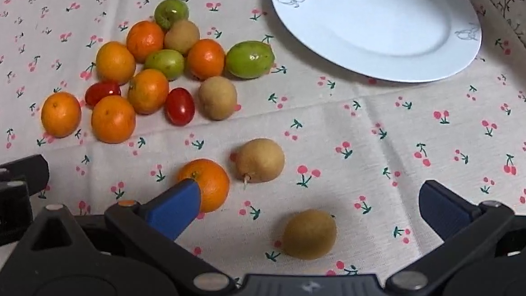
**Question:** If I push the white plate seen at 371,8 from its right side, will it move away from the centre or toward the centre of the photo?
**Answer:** toward the centre

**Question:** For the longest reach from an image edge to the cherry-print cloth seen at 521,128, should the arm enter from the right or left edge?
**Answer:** left

